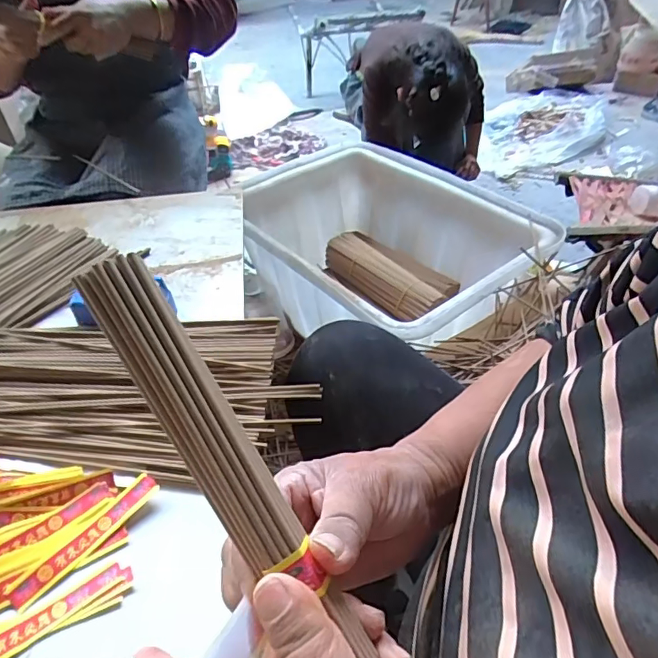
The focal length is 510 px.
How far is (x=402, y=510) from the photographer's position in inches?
9.93

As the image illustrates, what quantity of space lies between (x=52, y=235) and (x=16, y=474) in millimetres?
375

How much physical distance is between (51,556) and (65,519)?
31mm

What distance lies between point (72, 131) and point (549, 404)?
112.4 cm

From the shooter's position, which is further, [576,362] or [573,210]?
[573,210]

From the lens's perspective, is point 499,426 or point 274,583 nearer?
point 274,583

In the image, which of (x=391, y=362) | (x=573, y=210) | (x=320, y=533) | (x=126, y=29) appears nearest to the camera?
(x=320, y=533)

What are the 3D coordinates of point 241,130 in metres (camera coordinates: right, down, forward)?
(-0.361, -0.820, 2.093)

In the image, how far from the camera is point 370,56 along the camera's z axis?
1.344 m

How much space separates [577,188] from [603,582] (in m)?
1.014

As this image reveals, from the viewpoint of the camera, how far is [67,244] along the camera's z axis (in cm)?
68.1

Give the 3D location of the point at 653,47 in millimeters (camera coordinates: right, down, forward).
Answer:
(1369, -1186, 2137)

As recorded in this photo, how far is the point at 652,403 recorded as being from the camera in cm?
17.7

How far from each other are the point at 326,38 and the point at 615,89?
4.384 ft

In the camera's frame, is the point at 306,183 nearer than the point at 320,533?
No

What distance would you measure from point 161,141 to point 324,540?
2.980 feet

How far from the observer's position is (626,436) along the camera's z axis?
17.6 centimetres

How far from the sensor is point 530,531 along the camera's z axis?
193mm

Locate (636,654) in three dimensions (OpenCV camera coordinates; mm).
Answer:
(86, 91, 142)

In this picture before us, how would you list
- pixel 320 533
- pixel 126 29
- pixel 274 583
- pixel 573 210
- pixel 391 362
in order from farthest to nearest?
1. pixel 573 210
2. pixel 126 29
3. pixel 391 362
4. pixel 320 533
5. pixel 274 583

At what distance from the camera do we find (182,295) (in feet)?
2.043

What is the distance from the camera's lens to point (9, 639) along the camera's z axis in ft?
1.134

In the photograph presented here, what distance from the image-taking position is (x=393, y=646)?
21.2 cm
